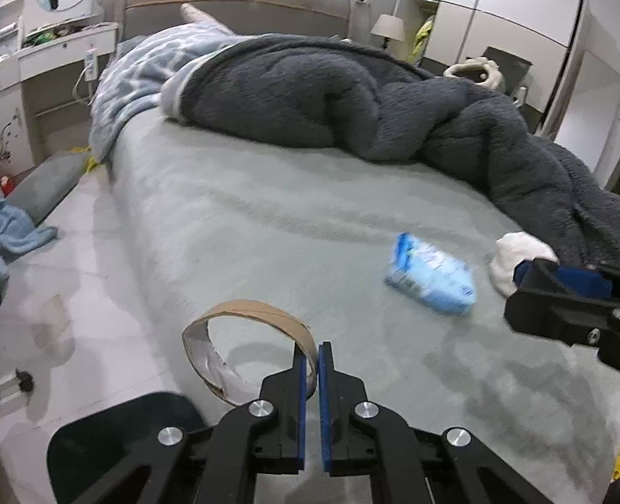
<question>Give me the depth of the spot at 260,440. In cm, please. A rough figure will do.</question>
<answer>7</answer>
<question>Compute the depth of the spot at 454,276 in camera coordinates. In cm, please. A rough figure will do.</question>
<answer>22</answer>
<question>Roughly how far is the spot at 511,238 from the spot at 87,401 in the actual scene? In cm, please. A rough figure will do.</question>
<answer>77</answer>
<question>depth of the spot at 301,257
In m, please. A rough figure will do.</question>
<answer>0.24</answer>
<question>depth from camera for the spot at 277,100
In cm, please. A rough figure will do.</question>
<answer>34</answer>
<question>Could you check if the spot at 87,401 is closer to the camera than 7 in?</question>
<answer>No</answer>
